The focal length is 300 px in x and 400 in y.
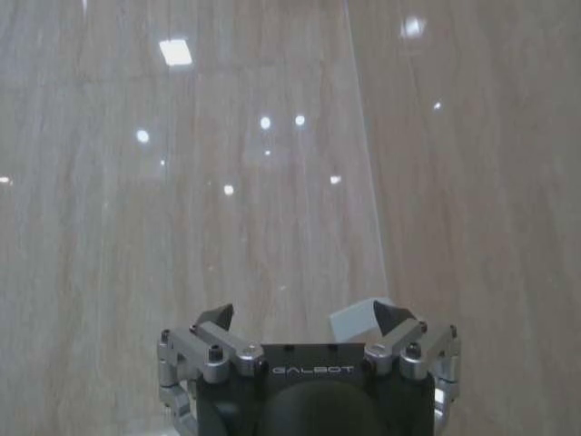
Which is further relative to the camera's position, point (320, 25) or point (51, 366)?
point (320, 25)

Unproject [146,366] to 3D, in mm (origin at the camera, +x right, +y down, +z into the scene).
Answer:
(-293, 214, 590)

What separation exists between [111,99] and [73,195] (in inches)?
7.27

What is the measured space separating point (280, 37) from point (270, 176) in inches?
10.95

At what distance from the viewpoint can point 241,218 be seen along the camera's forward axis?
0.634m

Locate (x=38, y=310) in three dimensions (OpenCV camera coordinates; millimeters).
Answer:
(-510, 128, 587)

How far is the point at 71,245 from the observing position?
61.3 cm

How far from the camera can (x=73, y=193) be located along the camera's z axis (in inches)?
24.78

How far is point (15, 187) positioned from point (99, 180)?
0.562ft

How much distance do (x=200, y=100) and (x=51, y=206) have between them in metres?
0.360

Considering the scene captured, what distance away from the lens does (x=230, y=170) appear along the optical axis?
65.1cm

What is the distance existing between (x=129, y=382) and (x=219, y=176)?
0.363 m

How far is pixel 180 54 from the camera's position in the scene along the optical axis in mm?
718

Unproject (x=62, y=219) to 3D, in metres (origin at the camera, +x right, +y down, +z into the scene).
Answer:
(-0.489, -0.010, 0.620)

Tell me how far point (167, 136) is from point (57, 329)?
369 millimetres

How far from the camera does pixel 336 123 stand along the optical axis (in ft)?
2.225

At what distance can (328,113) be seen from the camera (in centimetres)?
68.2

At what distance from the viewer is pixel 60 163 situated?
2.096ft

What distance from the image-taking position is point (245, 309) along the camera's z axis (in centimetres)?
61.4
